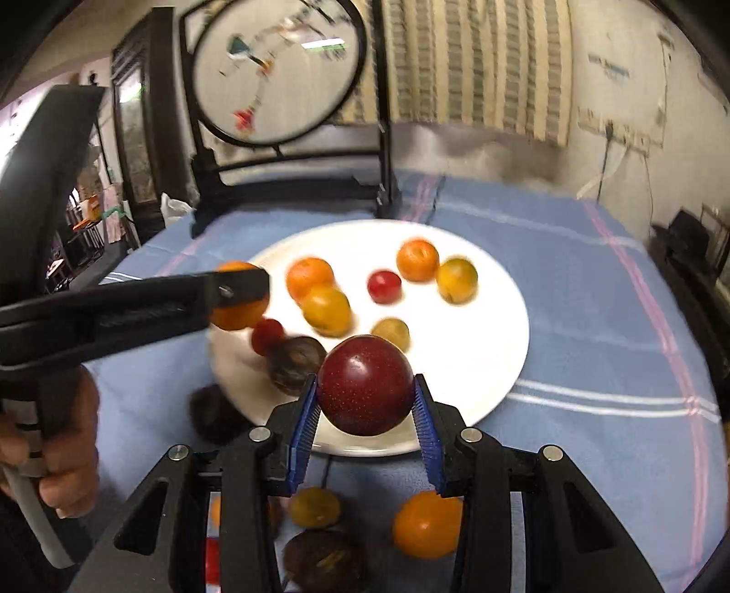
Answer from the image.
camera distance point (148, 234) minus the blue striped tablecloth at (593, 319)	116.1 centimeters
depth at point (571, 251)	31.4 centimeters
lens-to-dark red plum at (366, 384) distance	10.0 centimeters
